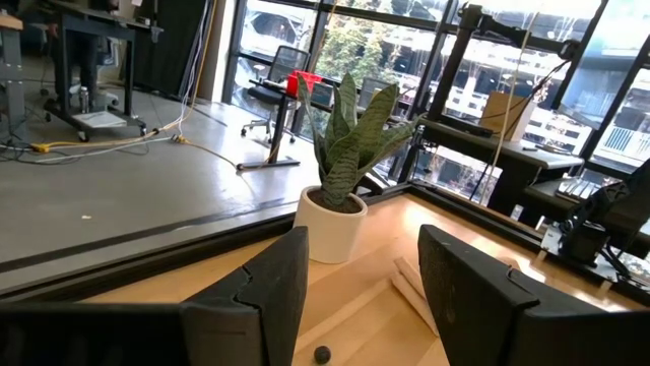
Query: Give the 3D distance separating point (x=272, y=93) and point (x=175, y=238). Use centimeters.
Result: about 152 cm
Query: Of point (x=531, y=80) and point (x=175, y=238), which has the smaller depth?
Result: point (x=175, y=238)
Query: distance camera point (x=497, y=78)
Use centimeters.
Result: about 300 cm
